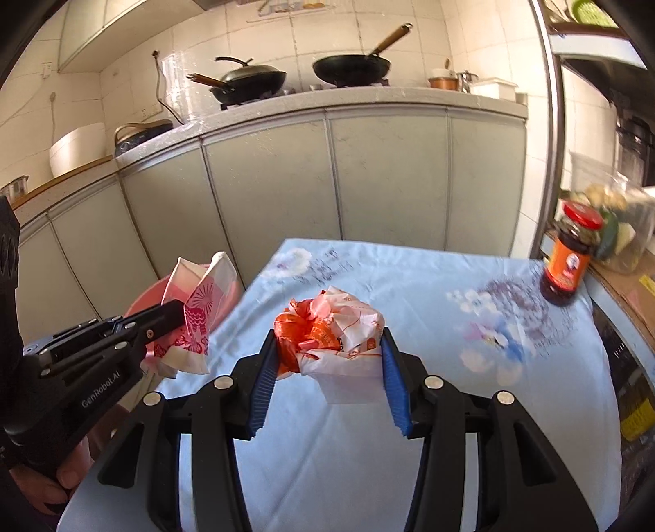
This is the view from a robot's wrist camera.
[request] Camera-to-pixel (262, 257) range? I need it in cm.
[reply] 88
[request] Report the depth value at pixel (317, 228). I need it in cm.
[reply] 84
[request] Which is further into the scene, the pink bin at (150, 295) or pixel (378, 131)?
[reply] pixel (378, 131)
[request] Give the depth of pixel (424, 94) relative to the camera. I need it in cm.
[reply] 59
